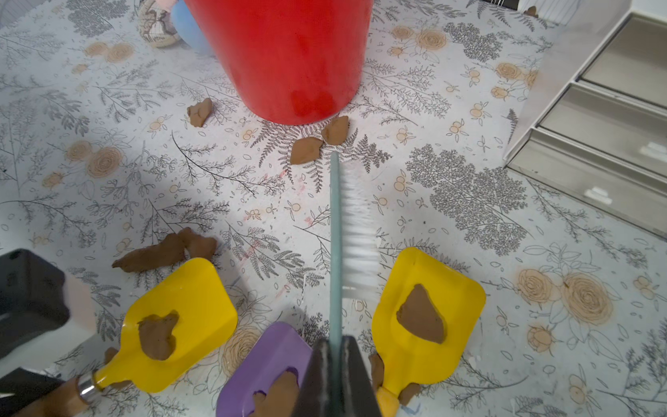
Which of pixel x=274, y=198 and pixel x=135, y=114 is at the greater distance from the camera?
Pixel x=135, y=114
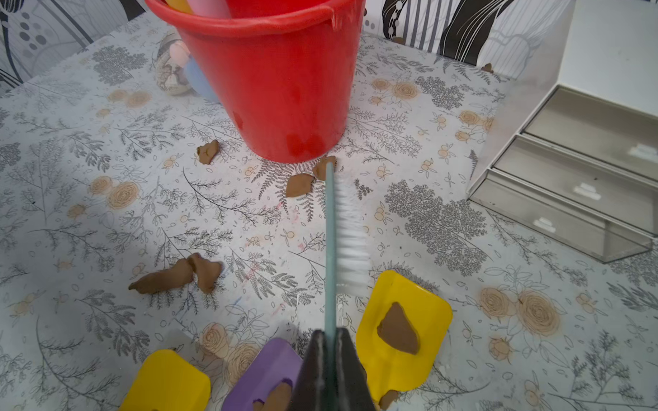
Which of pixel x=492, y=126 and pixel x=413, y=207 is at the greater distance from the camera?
Pixel x=492, y=126
